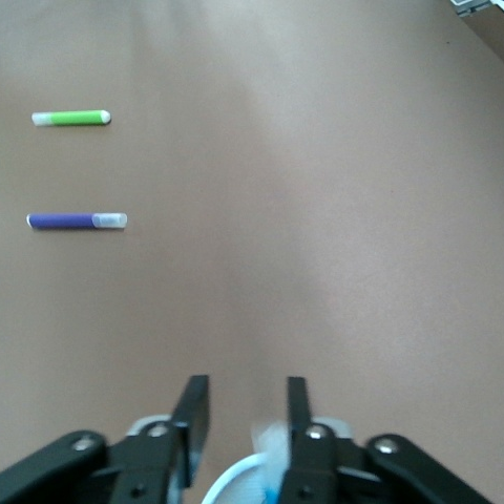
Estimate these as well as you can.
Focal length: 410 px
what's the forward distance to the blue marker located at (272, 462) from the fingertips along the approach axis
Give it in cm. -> Roughly 2.8 centimetres.
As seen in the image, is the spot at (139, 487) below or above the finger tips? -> The spot at (139, 487) appears below the finger tips in the image.
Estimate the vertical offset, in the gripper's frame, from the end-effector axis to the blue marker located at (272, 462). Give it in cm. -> About 4.6 centimetres down.
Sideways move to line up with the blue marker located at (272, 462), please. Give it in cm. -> It comes to 0.9 centimetres right.
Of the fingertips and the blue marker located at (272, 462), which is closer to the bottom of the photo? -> The blue marker located at (272, 462) is nearer the bottom of the photo than the fingertips.
